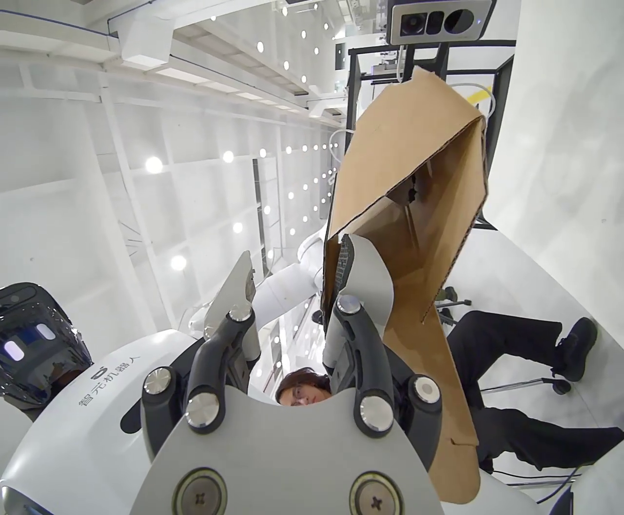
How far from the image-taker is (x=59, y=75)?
7.885ft

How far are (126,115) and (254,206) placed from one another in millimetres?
2660

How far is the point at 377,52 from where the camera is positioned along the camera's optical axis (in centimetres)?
91.7

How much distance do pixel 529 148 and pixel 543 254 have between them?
0.18 metres

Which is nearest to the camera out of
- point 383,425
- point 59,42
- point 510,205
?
point 383,425

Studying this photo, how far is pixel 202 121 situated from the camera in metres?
4.02

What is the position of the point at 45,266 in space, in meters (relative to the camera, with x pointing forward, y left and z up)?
(2.504, 2.859, -0.170)

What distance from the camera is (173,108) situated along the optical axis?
3575mm

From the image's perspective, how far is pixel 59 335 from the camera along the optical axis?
0.39 metres

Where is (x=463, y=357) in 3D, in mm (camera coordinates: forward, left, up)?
(945, -695, -452)

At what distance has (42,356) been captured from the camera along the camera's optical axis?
0.35 meters

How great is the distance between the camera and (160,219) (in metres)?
3.58

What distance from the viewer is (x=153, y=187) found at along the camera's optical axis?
3.45 metres

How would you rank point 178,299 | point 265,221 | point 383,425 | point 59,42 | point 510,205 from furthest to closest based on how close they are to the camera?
point 265,221
point 178,299
point 59,42
point 510,205
point 383,425

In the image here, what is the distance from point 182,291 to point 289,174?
3.85 meters

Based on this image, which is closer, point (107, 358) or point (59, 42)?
point (107, 358)

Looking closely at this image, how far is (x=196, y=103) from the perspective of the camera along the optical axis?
12.767 feet

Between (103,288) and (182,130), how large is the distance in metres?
2.63

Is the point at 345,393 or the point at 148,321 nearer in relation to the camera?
the point at 345,393

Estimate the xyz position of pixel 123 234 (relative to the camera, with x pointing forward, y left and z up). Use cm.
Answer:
(316.0, 239.7, 21.5)

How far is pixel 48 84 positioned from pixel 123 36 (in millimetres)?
1027

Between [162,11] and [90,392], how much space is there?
4.07 meters

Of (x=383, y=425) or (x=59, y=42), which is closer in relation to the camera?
(x=383, y=425)
